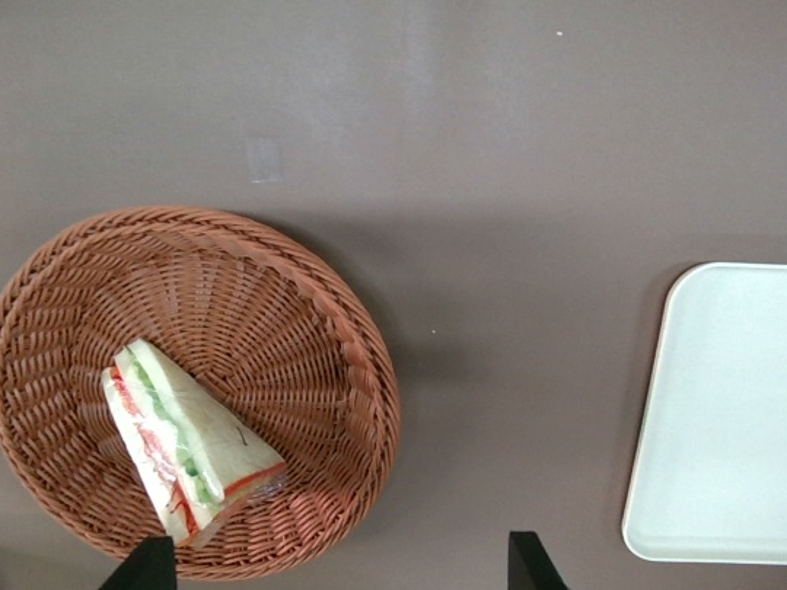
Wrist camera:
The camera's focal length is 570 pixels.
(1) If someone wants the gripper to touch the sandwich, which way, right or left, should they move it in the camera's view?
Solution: Left
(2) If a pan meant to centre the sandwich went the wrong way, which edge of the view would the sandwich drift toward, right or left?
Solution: Left
